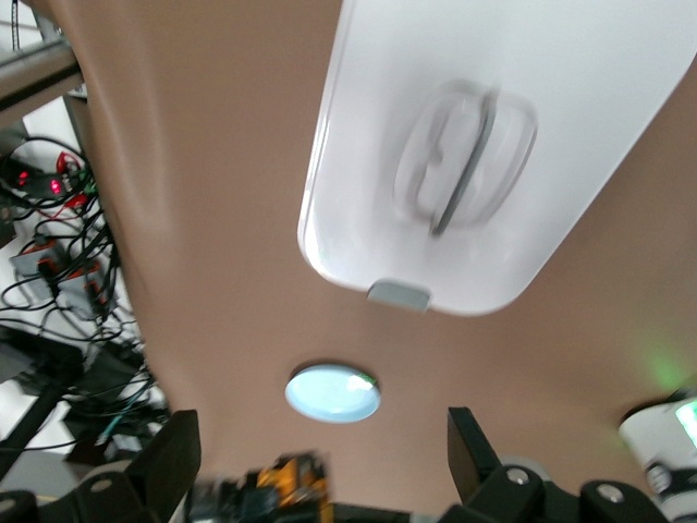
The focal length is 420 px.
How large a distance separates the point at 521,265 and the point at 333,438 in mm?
742

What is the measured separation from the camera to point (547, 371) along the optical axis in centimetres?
73.9

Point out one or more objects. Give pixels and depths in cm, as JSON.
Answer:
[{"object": "switch", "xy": [285, 488], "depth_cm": 25.6}]

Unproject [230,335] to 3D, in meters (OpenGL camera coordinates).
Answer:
(-0.220, -0.131, -0.766)

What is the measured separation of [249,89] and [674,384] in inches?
32.77

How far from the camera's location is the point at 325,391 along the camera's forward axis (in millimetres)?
842

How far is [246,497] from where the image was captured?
25.3 centimetres

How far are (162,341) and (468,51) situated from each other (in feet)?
2.43

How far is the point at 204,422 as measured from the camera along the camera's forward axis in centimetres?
99.5

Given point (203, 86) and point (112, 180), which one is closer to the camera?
point (203, 86)

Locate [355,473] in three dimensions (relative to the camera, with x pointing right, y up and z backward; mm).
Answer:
(12, -549, -1096)

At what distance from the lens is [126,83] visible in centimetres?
47.4

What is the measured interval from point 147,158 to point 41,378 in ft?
2.15

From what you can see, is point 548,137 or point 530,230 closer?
point 548,137

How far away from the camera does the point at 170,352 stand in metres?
0.82

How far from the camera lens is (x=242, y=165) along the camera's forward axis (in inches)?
21.10

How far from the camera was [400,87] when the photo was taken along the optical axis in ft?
1.00

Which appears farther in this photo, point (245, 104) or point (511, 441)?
point (511, 441)
